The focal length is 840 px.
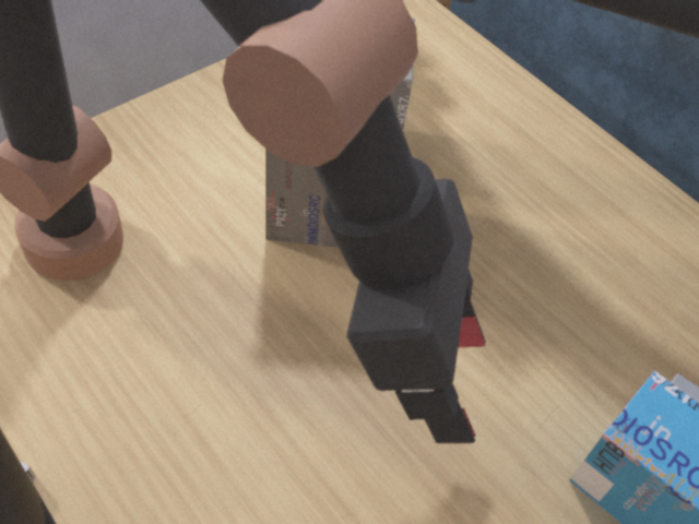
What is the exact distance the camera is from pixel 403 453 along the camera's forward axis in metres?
0.571

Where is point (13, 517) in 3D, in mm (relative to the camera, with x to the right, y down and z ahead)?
(-129, 99, 328)

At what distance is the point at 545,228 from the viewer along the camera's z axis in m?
0.700

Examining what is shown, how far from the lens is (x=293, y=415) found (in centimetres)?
58.2

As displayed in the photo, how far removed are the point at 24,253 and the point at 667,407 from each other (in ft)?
1.509

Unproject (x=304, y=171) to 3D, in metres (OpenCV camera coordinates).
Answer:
(-0.032, -0.064, 0.603)

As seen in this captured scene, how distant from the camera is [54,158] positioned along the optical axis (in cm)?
54.9

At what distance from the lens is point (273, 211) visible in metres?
0.641

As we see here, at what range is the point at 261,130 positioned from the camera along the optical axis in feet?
1.130

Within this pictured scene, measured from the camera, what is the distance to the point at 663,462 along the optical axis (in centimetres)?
50.1

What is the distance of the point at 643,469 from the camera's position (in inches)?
19.71

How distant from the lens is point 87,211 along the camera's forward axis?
2.001ft

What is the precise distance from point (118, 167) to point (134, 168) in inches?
0.53

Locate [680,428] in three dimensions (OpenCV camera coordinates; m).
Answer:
(0.204, 0.103, 0.515)

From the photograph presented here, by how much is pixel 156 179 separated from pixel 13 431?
0.236m
